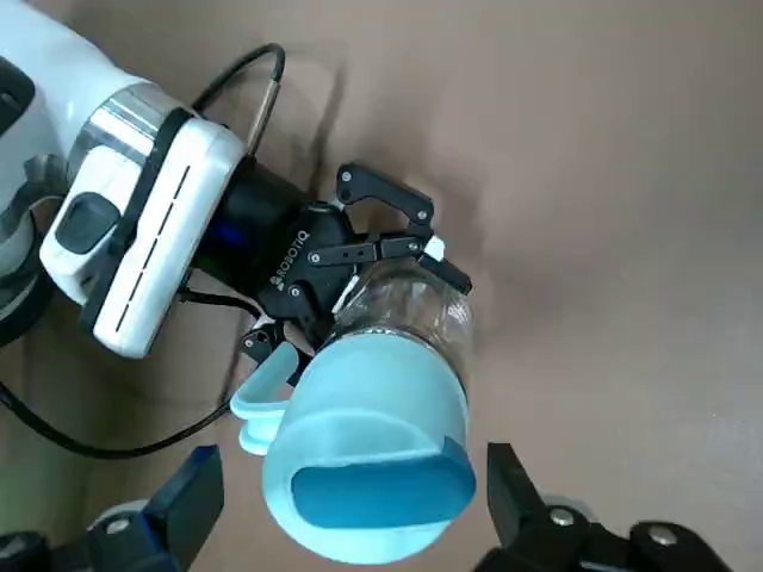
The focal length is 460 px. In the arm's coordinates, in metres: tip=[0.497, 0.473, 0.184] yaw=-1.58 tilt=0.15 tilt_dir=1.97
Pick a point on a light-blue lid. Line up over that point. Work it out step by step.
Light-blue lid: at (364, 459)
Spot straight below the gripper: (357, 449)
Error right in the picture ≈ 0.008 m
Error up in the picture ≈ 0.012 m, ignoring height (the point only appears below the landing spot because of the viewpoint)
Picture right, in the arm's axes = (cos(yaw), sin(yaw)) = (cos(-1.58), sin(-1.58)) = (-0.009, -1.000)
Picture up, in the arm's axes = (-sin(yaw), cos(yaw)) = (1.000, -0.009)
Move = error right × picture right + error up × picture up = 0.008 × (-0.009, -1.000) + 0.012 × (1.000, -0.009) = (0.012, -0.008) m
Target = tip + move = (0.497, 0.473) + (0.012, -0.008) = (0.509, 0.465) m
Distance to move = √(0.012² + (-0.008)²) = 0.014 m
Lined up to begin with (within 0.02 m)? 0.014 < 0.02, so yes
